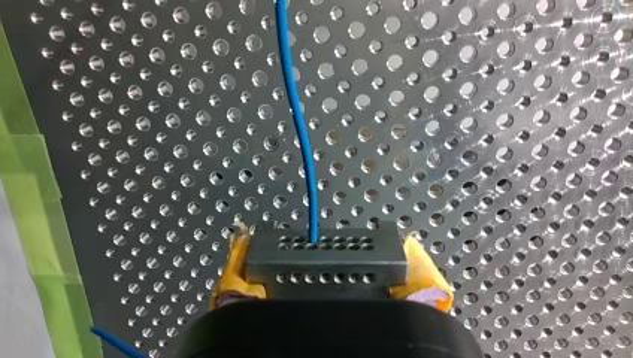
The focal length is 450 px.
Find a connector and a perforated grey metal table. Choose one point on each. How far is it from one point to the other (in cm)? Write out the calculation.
Connector: at (329, 270), depth ≈ 11.6 cm
Perforated grey metal table: at (523, 149), depth ≈ 26.7 cm
Gap in the image plane ≈ 12.7 cm
Depth gap = 26.7 − 11.6 = 15.1 cm
Straight-line distance = √(gap in the image plane² + depth gap²) = √(12.7² + 15.1²) = 19.7 cm
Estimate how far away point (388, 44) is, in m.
0.254
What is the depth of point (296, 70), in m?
0.266
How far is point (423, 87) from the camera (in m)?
0.261
